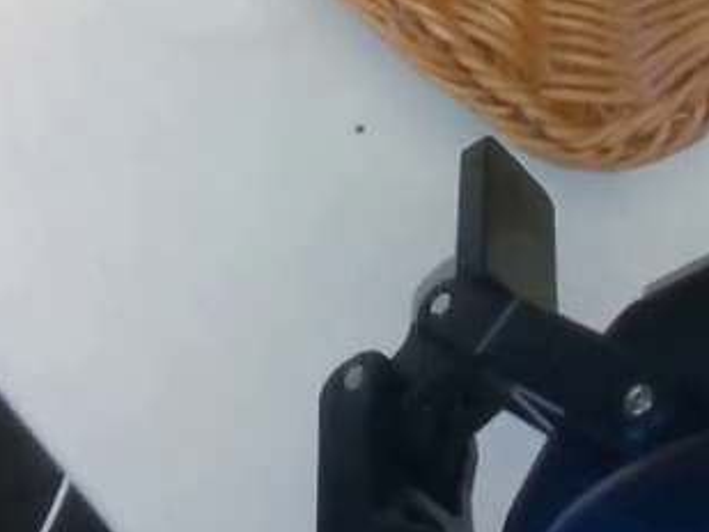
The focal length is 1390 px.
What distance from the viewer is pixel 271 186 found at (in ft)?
1.423

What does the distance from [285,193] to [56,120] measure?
0.073 metres

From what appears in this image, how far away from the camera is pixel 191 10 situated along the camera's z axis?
1.352 feet

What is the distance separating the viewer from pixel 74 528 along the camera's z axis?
3.959 ft

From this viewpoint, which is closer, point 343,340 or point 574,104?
point 574,104

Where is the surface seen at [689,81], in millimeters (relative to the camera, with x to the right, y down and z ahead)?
(80, -44, 328)

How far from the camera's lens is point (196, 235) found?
17.66 inches

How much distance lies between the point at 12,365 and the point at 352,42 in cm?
17.3

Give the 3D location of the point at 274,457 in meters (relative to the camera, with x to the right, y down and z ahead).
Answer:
(-0.027, 0.066, 0.484)

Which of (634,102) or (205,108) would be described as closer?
(634,102)

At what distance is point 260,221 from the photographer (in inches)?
17.36

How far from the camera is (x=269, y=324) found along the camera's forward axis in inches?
18.05

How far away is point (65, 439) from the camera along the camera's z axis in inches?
19.72

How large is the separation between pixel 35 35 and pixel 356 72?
9.7 cm

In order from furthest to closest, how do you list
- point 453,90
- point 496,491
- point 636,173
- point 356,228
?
1. point 496,491
2. point 356,228
3. point 636,173
4. point 453,90

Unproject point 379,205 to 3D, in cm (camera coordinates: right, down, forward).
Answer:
(0.8, -1.9, 42.8)

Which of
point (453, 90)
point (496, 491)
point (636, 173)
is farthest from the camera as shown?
point (496, 491)

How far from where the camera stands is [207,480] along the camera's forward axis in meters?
0.496

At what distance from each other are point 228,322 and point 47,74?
0.096 meters

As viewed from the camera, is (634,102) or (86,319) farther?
(86,319)

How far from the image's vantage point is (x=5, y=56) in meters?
0.433

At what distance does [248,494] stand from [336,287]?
92 millimetres

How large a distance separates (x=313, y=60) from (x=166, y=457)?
16.1 centimetres
